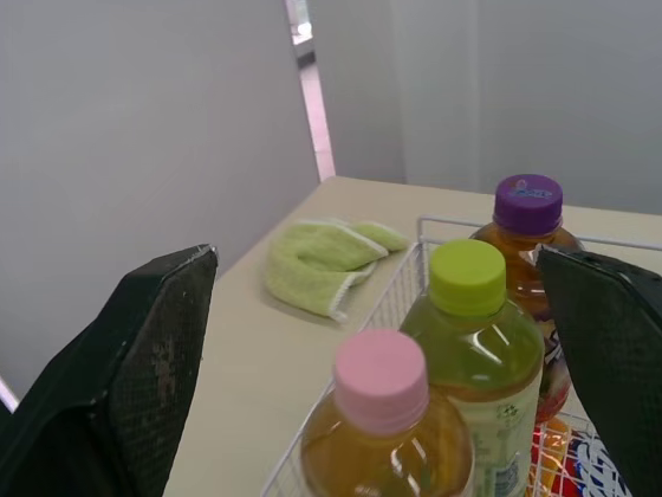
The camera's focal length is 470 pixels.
Q: Which horizontal direction does the pink-capped bottle at (384, 437) take toward the purple-capped bottle at (529, 200) in this image, right or left?
A: Right.
Q: To reach the pink-capped bottle at (384, 437) in this image, which way should the yellow cap at (468, 269) go vertically?
A: Down.
Q: Relative to the photo, should the purple-capped bottle at (529, 200) be pushed down or up so it arrives at the pink-capped bottle at (384, 437)?
A: Down.
Q: In the robot's view, is the yellow cap at (468, 269) narrower than 0.59 inches? (yes/no)
A: No.
Q: Camera stays still; the yellow cap at (468, 269) moves. Right or left to be horizontally centred?
A: Left.
